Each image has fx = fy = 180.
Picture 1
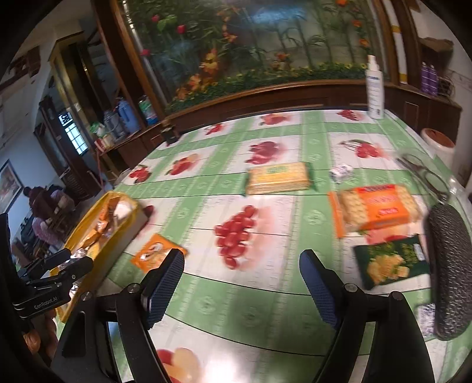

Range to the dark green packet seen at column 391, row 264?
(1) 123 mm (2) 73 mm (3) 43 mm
1
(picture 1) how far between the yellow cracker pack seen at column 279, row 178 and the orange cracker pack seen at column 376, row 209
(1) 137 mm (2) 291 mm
1
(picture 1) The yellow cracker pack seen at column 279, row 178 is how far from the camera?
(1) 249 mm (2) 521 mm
1
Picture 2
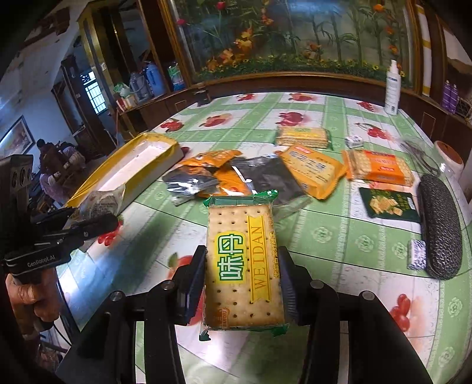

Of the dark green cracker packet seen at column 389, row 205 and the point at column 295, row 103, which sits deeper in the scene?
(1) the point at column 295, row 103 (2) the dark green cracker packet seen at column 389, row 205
1
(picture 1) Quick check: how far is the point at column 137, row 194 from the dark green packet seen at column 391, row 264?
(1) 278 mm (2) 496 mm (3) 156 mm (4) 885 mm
2
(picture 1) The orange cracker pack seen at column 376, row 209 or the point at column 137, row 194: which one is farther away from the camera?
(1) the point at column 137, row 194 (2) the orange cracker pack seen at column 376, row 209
1
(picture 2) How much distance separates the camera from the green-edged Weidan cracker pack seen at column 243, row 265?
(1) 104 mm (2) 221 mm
1
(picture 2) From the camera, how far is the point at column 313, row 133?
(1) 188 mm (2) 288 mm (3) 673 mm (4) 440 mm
2
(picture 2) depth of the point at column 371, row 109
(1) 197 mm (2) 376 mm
2
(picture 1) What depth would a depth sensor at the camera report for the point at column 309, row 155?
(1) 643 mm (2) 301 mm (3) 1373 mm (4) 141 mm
2
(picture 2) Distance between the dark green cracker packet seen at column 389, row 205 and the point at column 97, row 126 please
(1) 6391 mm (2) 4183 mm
2
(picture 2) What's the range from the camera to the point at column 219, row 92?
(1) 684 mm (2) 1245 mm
2
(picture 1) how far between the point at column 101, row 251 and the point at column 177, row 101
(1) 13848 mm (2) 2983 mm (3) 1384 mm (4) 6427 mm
3
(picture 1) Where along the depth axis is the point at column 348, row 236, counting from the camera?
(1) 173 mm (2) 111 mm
1
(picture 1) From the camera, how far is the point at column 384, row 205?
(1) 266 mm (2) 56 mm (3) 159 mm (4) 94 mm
3
